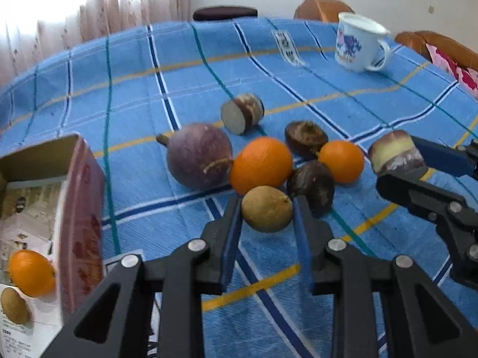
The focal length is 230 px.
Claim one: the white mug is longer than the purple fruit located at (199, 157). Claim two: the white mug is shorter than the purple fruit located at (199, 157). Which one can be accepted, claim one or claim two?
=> claim one
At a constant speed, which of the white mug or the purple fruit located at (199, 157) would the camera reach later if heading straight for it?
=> the white mug
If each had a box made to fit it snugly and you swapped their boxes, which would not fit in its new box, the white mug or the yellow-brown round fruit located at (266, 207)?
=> the white mug
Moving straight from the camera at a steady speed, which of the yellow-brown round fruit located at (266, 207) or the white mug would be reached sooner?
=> the yellow-brown round fruit
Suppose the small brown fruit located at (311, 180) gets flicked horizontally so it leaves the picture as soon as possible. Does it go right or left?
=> right
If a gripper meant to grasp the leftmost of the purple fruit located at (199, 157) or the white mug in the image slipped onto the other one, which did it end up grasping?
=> the white mug
